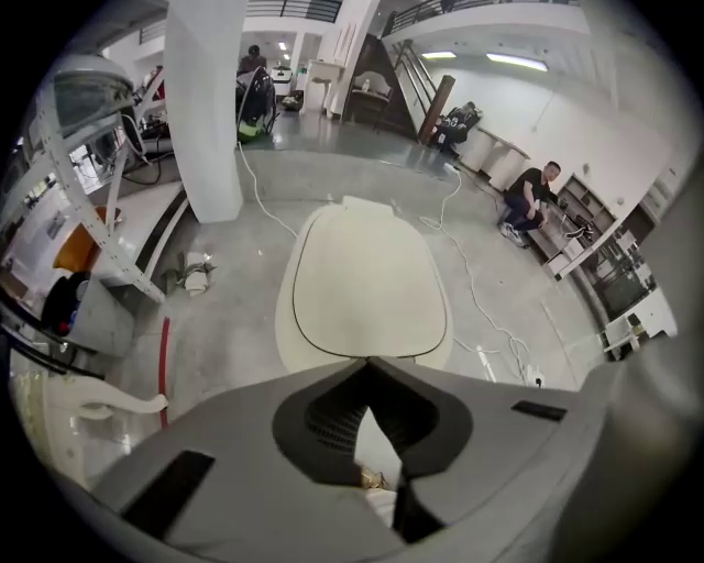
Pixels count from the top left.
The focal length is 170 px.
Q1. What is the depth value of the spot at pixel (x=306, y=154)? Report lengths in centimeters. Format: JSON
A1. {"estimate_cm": 67.0}

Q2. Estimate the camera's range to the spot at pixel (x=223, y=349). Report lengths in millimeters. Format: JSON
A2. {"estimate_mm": 387}

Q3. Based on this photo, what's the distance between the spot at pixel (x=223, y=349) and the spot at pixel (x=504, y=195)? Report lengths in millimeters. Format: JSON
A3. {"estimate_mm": 3341}

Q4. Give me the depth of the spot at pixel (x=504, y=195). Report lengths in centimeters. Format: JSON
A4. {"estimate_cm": 192.8}

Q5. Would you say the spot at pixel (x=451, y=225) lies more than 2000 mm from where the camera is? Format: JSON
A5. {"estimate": false}

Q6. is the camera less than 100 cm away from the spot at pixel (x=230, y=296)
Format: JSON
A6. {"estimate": true}

